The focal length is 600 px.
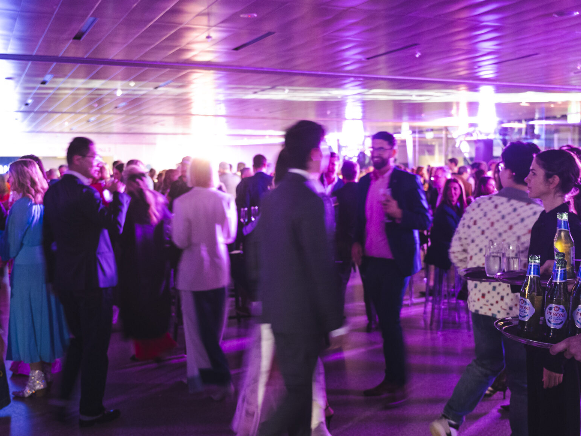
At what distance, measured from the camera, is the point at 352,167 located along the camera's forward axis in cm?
562

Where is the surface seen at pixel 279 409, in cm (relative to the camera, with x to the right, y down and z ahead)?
(-5, 86, 267)

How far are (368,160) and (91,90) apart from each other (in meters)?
9.81

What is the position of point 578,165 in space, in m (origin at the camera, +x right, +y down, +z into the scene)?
(1.28, -0.23, 2.62)

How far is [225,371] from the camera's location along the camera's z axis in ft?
13.3

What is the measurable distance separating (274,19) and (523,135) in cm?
1507

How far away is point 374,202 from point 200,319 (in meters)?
1.42

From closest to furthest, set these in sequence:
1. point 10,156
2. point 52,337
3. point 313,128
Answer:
1. point 313,128
2. point 52,337
3. point 10,156

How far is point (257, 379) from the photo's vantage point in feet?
9.98

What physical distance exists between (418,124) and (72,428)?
19590 millimetres

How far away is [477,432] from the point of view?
11.4 feet

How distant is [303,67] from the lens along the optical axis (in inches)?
417

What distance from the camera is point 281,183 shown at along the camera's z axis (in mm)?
2732

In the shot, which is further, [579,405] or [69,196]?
[69,196]

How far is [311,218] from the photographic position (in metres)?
2.56

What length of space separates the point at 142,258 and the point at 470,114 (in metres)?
15.7

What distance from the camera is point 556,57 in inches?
386

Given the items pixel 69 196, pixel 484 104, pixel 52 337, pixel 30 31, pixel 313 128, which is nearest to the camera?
pixel 313 128

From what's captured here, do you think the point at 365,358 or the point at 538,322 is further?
the point at 365,358

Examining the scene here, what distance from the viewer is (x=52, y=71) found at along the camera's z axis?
410 inches

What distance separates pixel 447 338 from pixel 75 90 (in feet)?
33.4

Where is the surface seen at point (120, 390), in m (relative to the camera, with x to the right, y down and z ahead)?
(-1.21, 1.23, 4.29)

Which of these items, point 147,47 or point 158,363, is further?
point 147,47
